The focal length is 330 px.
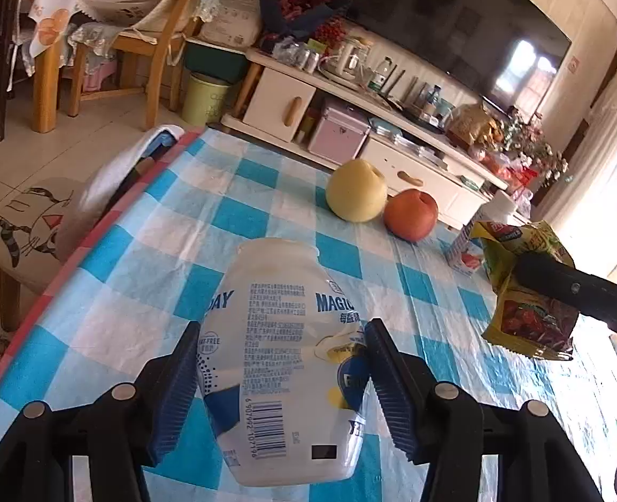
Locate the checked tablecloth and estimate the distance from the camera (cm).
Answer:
(162, 280), 23.7 cm

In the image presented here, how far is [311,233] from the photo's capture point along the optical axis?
374 millimetres

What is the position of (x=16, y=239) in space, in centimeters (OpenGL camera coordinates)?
(-46.7, 1.6, -37.0)

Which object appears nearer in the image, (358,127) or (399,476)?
(399,476)

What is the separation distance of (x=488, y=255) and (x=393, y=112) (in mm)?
1427

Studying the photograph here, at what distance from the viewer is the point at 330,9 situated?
1167 mm

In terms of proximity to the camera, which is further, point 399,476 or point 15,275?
point 15,275

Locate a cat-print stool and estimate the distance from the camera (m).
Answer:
(29, 227), 0.399 m

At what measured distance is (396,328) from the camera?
12.45 inches

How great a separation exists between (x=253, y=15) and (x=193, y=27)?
29.4 cm

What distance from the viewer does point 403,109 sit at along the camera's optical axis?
1433mm

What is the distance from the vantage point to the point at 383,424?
22.6 centimetres

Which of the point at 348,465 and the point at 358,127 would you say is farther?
the point at 358,127

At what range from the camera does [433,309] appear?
368 millimetres

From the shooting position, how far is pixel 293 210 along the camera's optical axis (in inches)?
15.60

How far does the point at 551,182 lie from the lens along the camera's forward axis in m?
1.625

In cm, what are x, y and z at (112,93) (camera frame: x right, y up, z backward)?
(-103.5, 84.2, -137.6)

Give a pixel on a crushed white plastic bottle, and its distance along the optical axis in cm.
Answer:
(285, 323), 10.8 cm

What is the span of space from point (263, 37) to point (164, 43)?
0.472 m

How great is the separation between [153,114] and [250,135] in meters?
0.488
